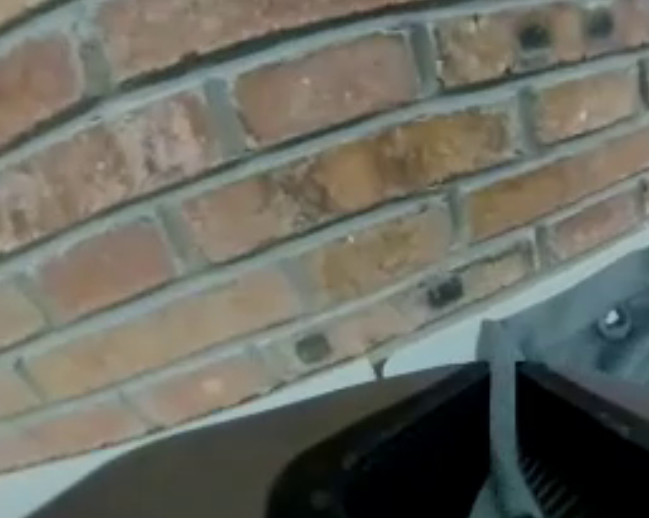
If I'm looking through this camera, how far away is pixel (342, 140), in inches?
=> About 9.0 inches.
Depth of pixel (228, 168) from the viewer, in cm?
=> It's roughly 23.4 centimetres from the lens.
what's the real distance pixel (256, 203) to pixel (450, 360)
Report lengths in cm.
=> It comes to 17.8 centimetres.
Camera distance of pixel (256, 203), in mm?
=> 247 millimetres, roughly.
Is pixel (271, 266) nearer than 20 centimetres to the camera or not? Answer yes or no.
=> No.
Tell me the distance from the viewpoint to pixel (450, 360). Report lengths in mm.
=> Around 284 millimetres.
